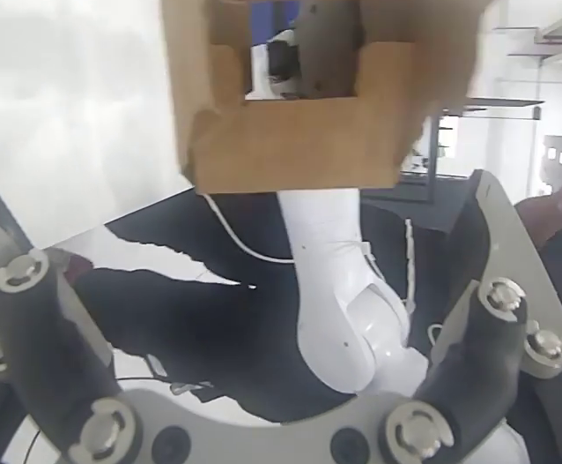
[request] Of the carton at pixel 286,130 and the surface at 464,415, which has the smaller depth?
(A) the surface at 464,415
(B) the carton at pixel 286,130
[reply] (A) the surface at 464,415
[request] Is the surface at 209,373 more than 57in from where the picture was taken?
(A) Yes
(B) No
[reply] (B) No
[request] So how far away from us is the surface at 491,329 in this picture?
(A) 1.4in
(B) 3.1in
(C) 0.6in
(D) 0.3in
[reply] (B) 3.1in
